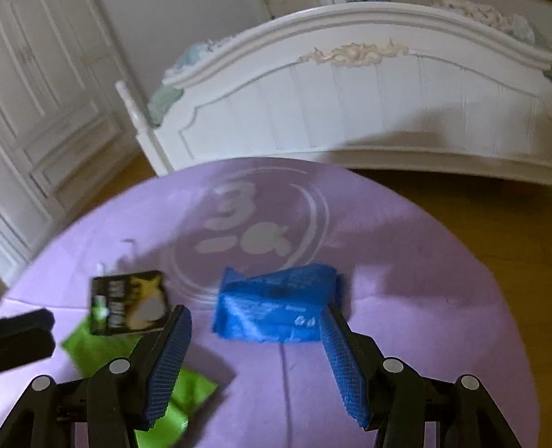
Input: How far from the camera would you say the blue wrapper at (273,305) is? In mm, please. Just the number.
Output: 144
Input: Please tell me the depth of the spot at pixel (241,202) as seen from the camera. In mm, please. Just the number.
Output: 255
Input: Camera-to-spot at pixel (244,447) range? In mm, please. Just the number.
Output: 107
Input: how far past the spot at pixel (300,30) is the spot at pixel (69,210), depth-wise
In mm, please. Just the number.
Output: 1070
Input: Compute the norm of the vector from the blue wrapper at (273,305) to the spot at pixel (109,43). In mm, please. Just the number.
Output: 2864
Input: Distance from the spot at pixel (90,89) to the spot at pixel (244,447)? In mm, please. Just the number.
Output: 2606
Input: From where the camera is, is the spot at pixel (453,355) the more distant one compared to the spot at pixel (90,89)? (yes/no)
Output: No
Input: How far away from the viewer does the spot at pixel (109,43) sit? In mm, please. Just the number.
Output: 1861
